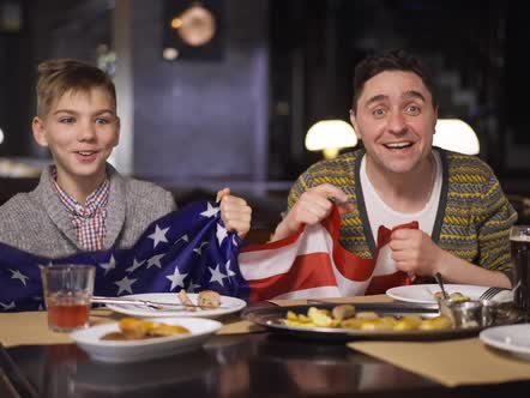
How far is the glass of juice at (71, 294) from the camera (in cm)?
173.5
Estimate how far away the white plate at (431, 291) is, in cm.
204.5
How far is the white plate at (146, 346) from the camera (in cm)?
143.4
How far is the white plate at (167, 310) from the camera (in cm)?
181.1
